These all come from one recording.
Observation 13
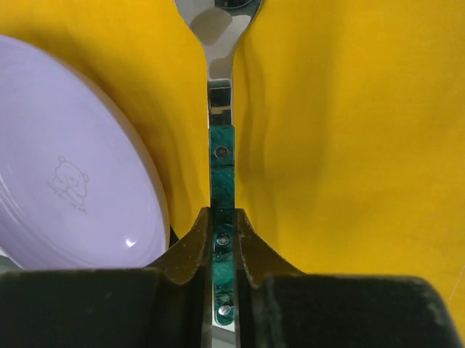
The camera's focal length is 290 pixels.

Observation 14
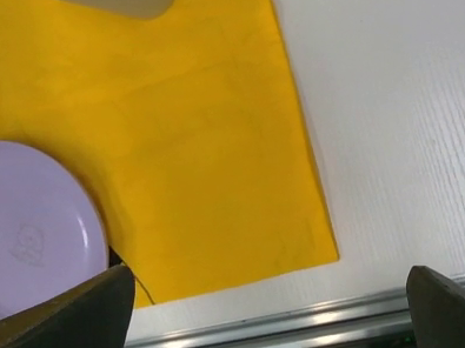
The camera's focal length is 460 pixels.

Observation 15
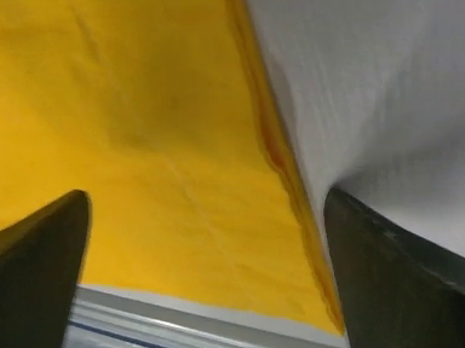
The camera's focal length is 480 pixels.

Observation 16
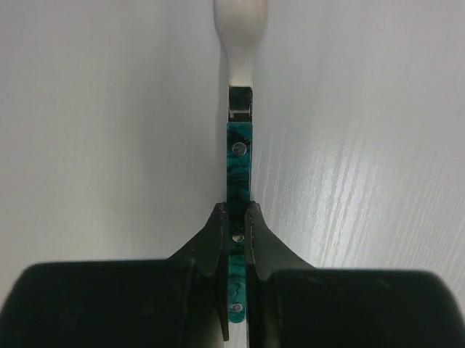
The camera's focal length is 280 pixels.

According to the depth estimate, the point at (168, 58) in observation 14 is 40.8 cm from the camera.
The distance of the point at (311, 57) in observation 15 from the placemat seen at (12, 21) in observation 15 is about 8.1 cm.
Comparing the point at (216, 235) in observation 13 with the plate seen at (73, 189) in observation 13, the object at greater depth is the plate seen at (73, 189) in observation 13.
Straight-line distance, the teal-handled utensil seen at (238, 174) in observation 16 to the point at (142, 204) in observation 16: 5.5 cm.
